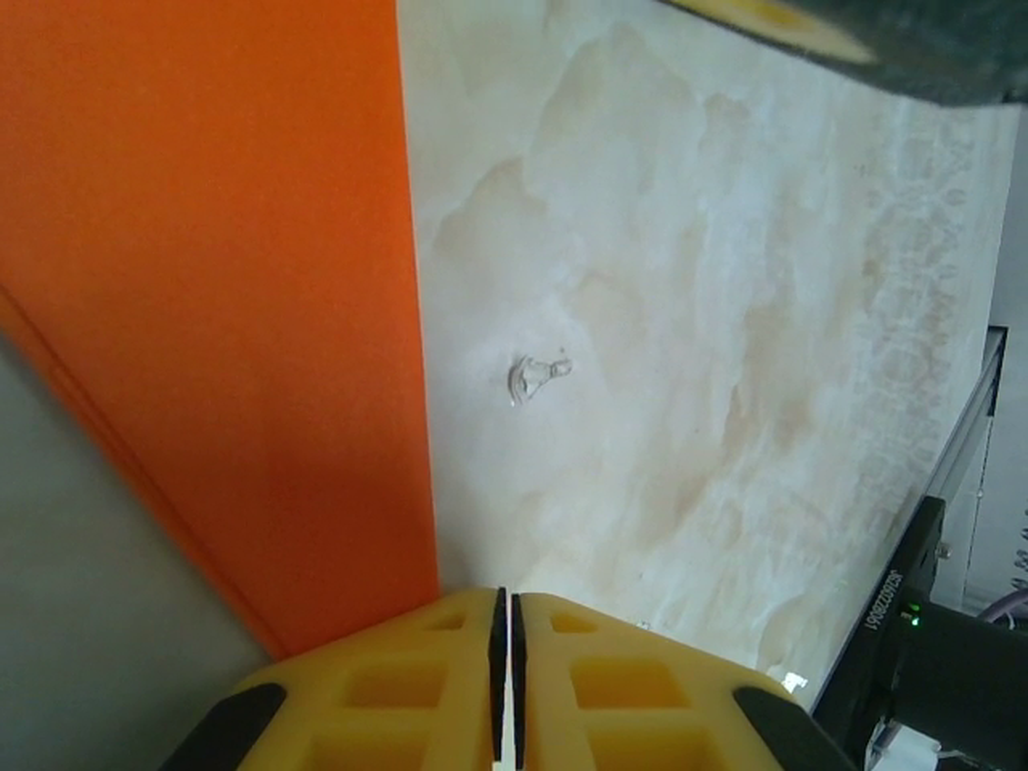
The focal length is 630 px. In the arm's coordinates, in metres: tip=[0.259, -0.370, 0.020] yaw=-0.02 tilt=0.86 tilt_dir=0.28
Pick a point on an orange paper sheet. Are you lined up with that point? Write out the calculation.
Orange paper sheet: at (209, 281)
Spot straight below the gripper: (485, 609)
Offset right in the picture ~ -0.038 m
Offset up in the picture ~ 0.051 m
Picture right, in the arm's axes = (cos(yaw), sin(yaw)) = (cos(-0.02), sin(-0.02)) = (1.000, -0.020)
Picture up, in the arm's axes = (-sin(yaw), cos(yaw)) = (0.020, 1.000)
Move = offset right * picture right + offset up * picture up = -0.038 * (1.000, -0.020) + 0.051 * (0.020, 1.000) = (-0.037, 0.052) m
Target = tip + move = (0.259, -0.370) + (-0.037, 0.052) = (0.222, -0.318) m
Length of the move = sqrt((-0.037)**2 + 0.052**2) = 0.064 m
Lined up (within 0.02 m)? 0.064 >= 0.02, so no
